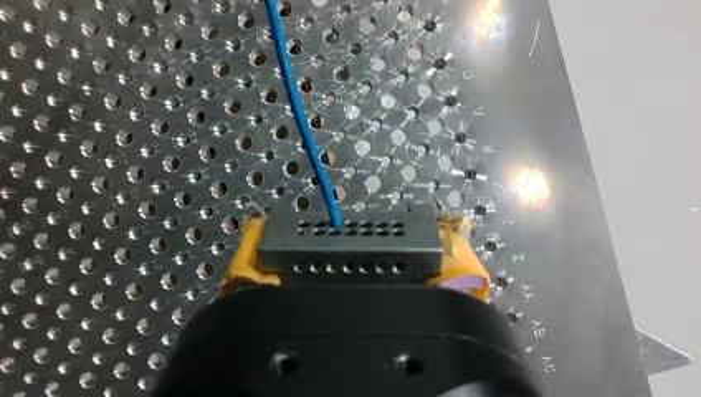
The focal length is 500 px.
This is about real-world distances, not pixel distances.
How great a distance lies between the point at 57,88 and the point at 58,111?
1.3 cm

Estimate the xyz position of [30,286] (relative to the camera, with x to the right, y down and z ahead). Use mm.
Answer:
(-180, 42, 280)

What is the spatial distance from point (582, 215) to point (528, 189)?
0.034 m

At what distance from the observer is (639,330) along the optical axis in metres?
0.290

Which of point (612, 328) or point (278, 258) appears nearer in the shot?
point (278, 258)

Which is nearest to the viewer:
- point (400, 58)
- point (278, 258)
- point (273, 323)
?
point (273, 323)

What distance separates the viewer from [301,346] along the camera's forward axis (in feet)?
0.250

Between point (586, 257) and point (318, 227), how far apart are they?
21.5 centimetres

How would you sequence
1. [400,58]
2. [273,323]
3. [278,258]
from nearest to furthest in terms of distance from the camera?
1. [273,323]
2. [278,258]
3. [400,58]

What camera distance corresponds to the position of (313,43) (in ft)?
0.884

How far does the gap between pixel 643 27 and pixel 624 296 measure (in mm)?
152

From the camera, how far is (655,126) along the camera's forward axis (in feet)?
0.932

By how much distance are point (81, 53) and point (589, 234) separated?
29.9 centimetres

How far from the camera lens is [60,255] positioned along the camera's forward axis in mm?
280

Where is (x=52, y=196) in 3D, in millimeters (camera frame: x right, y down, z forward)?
(-167, -9, 277)

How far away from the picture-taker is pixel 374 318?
0.081 m

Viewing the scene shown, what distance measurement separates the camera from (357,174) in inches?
10.87

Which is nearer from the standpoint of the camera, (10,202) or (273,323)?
(273,323)

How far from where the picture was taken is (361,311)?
0.083 metres

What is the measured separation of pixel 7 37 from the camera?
0.913ft

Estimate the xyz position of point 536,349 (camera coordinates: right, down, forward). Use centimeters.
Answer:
(10.4, 7.8, 28.3)

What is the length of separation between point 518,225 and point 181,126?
0.639 ft

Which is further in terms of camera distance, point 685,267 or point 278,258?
point 685,267
